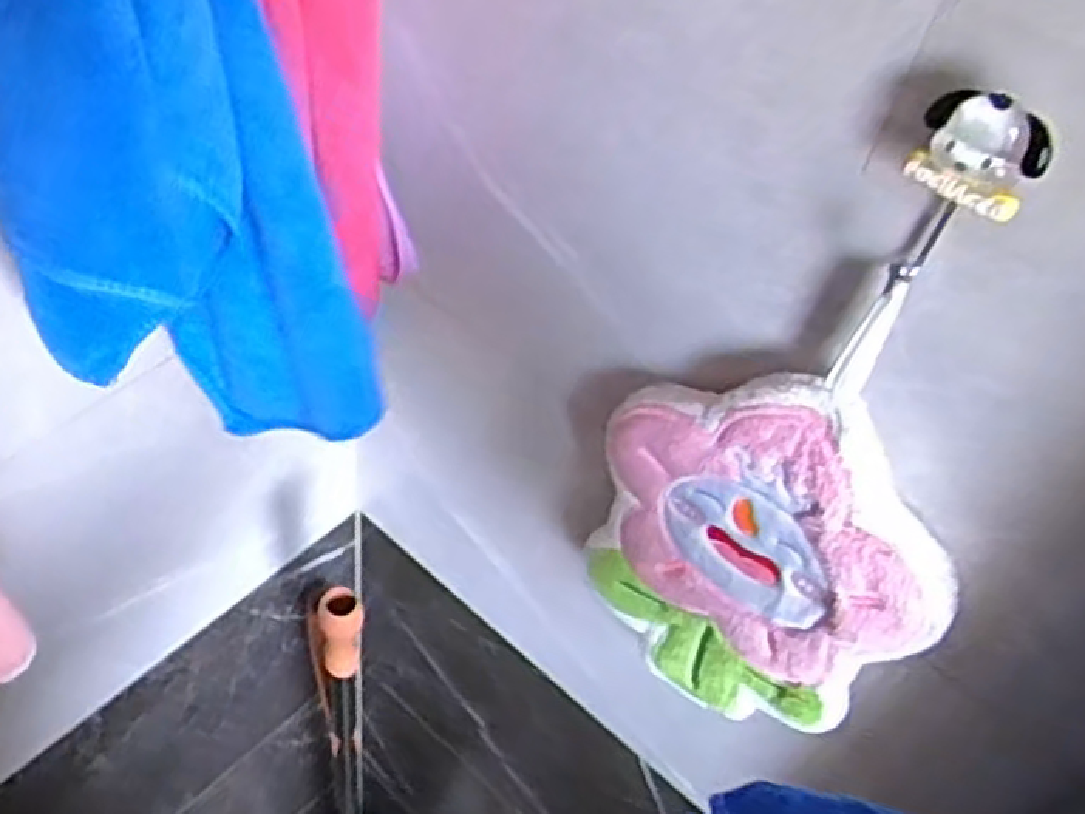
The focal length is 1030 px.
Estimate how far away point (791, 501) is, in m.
0.50
